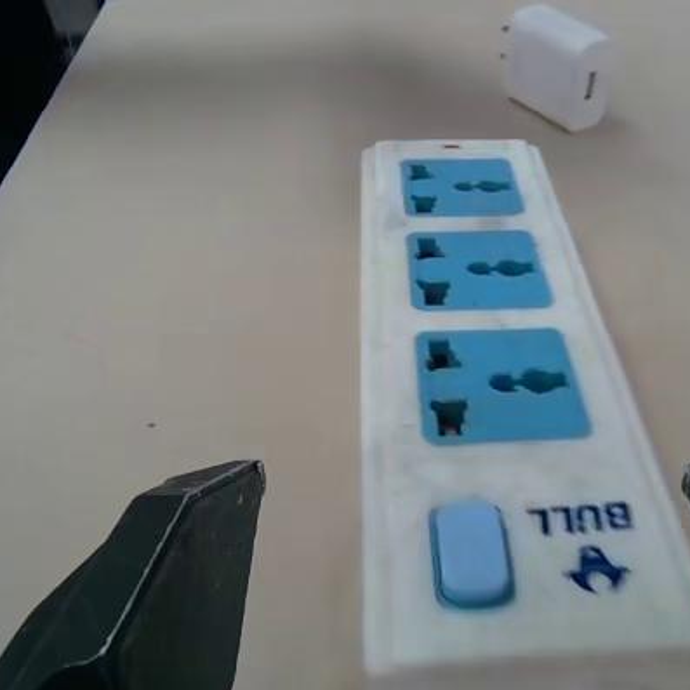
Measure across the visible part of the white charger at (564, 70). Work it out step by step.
Actual size ≈ 4.7 cm
Endpoints: (508, 44), (609, 92)
Size in the image = √((609 − 508)² + (92 − 44)²) = 112 px
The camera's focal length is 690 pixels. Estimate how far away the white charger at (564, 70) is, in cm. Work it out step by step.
Distance = focal length × actual size / size in the image = 690 × 4.7 / 112 = 29.0 cm
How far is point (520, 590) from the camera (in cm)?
10.7
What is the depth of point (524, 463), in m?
0.13
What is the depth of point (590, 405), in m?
0.14
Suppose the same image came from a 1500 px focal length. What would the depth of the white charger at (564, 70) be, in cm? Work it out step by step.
Distance = focal length × actual size / size in the image = 1500 × 4.7 / 112 = 62.9 cm
